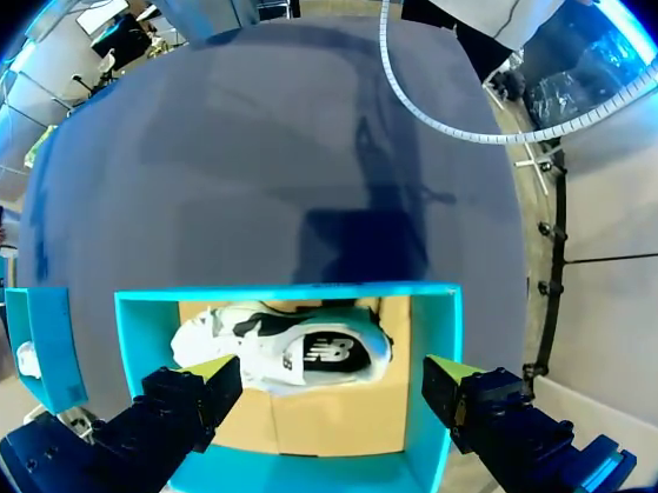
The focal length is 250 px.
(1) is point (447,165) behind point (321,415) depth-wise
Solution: Yes.
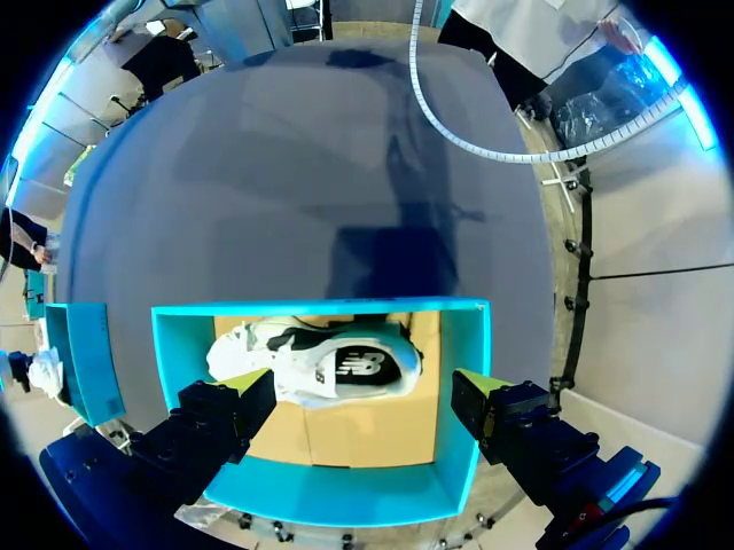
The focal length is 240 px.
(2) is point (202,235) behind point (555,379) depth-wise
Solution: No.
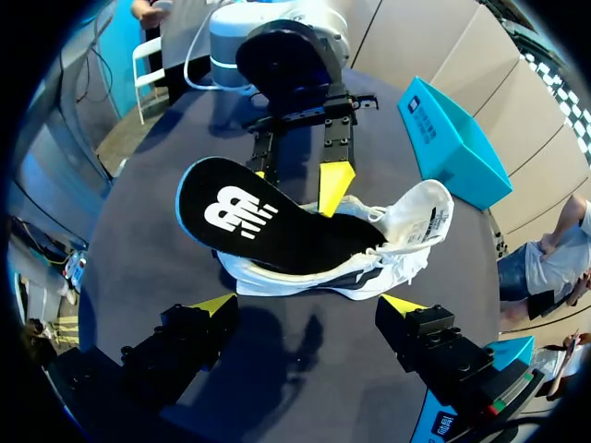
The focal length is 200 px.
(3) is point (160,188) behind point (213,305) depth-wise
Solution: Yes.
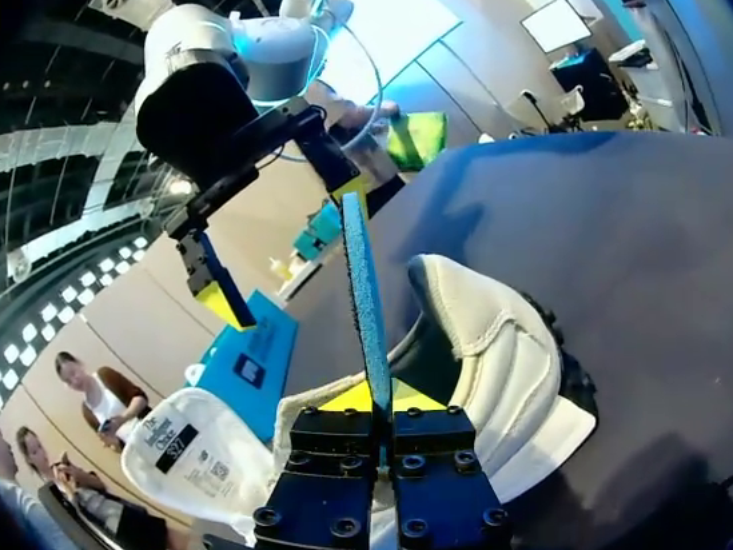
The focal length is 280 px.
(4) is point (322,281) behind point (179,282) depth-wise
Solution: No.
